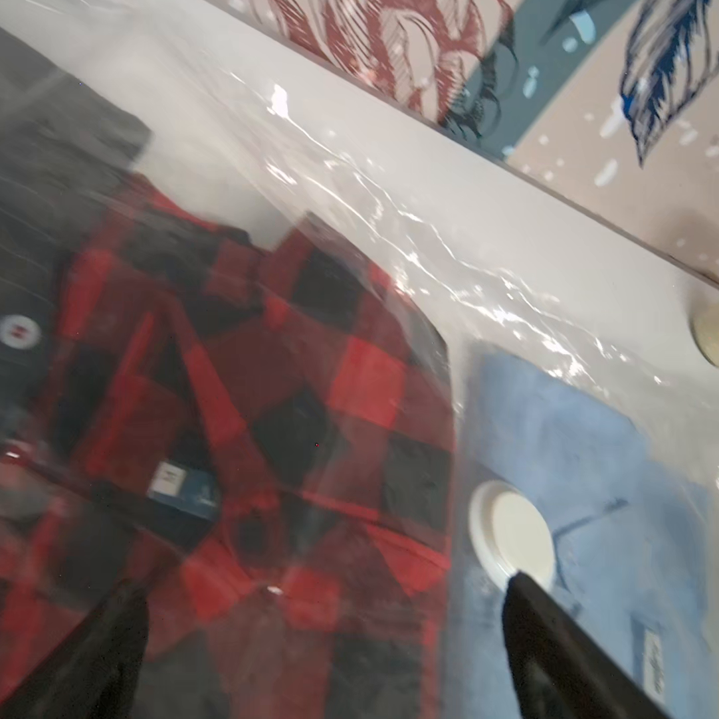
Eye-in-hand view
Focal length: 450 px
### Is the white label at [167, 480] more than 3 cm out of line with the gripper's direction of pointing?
yes

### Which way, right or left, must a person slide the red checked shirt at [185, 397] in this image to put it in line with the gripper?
right

